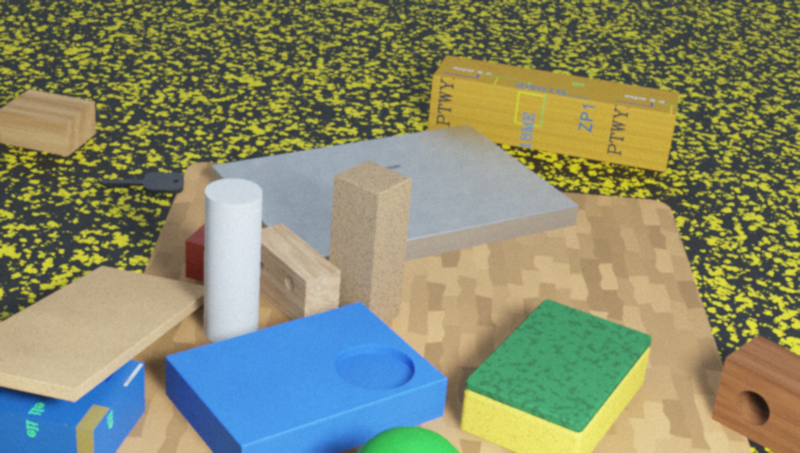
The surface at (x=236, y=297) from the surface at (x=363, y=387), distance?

9 cm

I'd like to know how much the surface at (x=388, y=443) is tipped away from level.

23 deg

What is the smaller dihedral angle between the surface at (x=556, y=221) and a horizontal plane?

90 deg

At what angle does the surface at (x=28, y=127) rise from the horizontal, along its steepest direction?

90 deg

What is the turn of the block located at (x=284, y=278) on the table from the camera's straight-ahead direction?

38 deg

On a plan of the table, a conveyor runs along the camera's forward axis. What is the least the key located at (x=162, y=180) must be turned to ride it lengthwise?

81 deg

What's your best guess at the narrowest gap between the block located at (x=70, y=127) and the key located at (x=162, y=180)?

5 cm

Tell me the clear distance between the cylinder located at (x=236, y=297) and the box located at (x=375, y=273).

4 cm

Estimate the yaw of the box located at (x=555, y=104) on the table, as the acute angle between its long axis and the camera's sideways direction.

14 deg

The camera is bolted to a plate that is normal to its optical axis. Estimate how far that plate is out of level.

62 deg

